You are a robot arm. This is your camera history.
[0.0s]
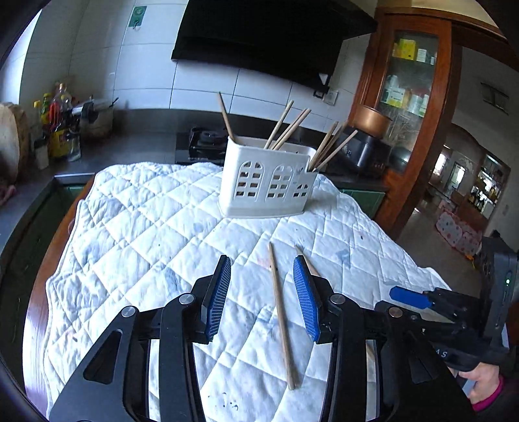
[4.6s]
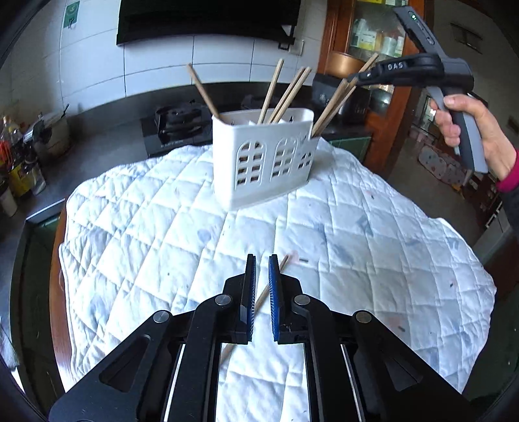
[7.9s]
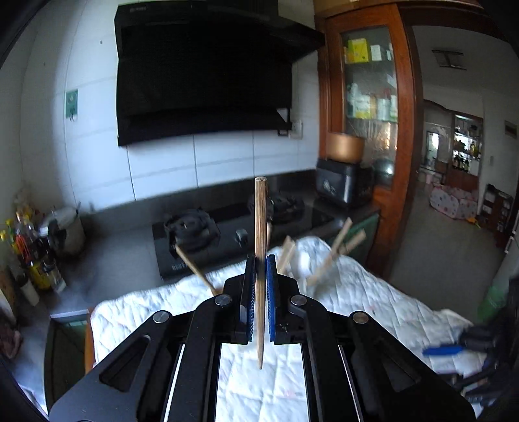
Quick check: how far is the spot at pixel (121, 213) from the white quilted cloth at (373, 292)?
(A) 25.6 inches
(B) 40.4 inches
(B)
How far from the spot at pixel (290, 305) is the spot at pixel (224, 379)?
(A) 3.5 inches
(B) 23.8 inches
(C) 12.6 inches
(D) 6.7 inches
(C)
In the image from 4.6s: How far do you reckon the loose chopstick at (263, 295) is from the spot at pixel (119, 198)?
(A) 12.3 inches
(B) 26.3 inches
(A)
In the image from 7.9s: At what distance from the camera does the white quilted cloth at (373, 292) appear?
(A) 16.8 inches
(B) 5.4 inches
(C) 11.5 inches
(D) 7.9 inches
(A)
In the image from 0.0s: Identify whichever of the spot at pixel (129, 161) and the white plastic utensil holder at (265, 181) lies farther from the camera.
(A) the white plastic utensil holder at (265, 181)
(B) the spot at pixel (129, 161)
(B)
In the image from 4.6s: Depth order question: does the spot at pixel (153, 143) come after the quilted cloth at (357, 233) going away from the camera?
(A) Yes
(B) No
(A)
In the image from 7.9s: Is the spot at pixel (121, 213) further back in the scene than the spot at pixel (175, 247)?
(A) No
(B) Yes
(B)
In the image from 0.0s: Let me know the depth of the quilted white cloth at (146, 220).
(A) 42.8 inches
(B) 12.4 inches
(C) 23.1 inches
(B)
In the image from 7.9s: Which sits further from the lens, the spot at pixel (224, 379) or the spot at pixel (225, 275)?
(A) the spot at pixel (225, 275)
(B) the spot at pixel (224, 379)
(A)
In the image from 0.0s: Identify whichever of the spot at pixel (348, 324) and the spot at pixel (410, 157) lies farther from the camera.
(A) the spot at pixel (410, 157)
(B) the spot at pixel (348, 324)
(A)
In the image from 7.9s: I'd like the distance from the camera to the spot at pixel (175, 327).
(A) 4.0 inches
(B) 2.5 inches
(B)
